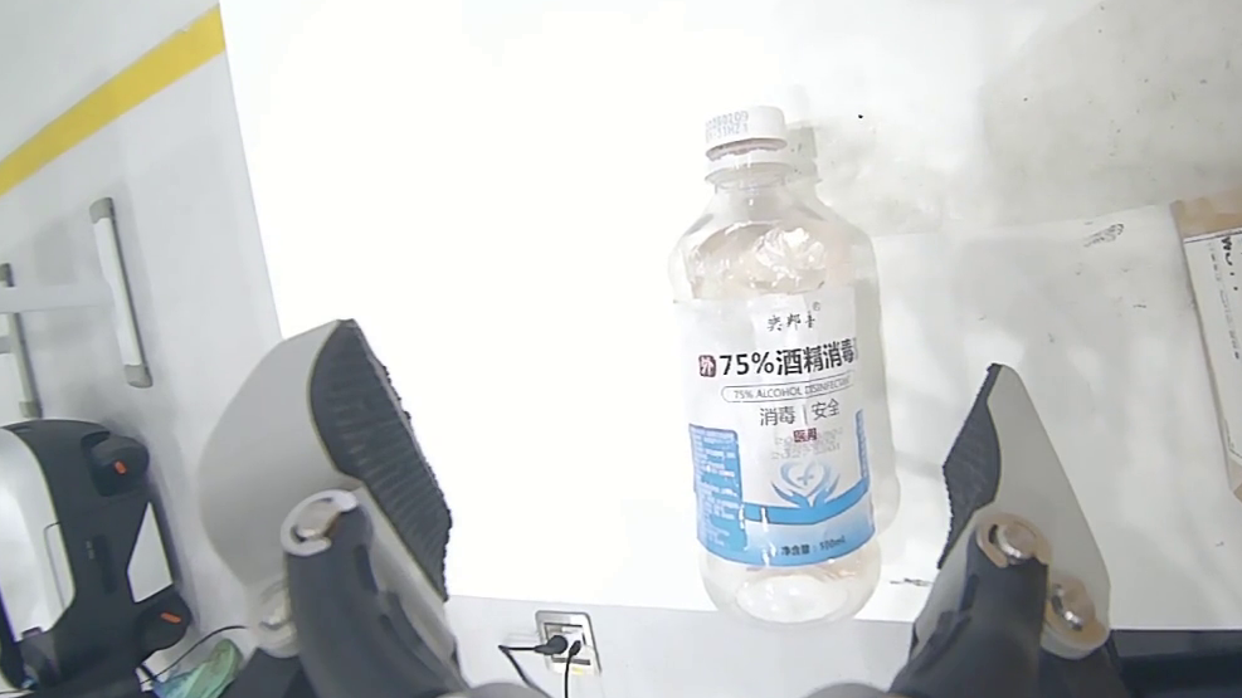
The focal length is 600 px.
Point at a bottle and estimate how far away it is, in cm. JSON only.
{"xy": [768, 273], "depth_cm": 19.1}
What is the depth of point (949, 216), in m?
0.221
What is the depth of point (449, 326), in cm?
31.4
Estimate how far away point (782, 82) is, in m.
0.236
